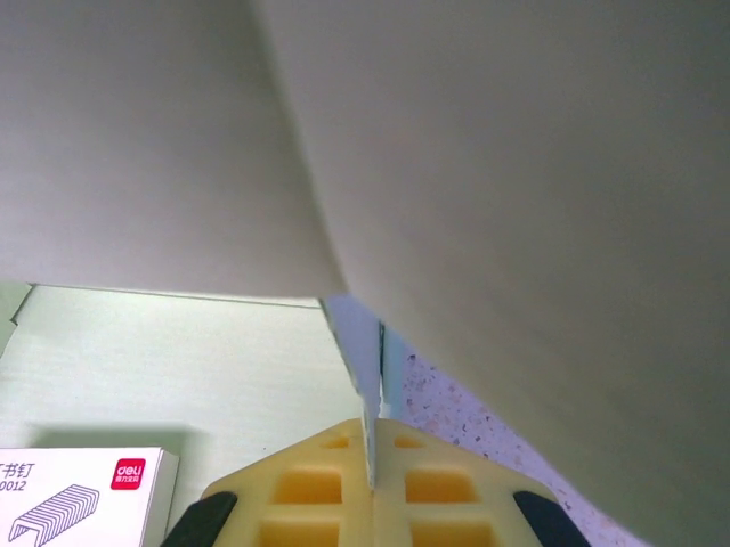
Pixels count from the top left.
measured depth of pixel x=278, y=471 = 7.0 centimeters
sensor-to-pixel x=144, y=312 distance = 17.7 centimeters
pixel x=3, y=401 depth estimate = 16.0 centimeters
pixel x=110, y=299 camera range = 18.0 centimeters
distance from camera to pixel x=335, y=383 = 16.5 centimeters
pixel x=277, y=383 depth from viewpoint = 16.3 centimeters
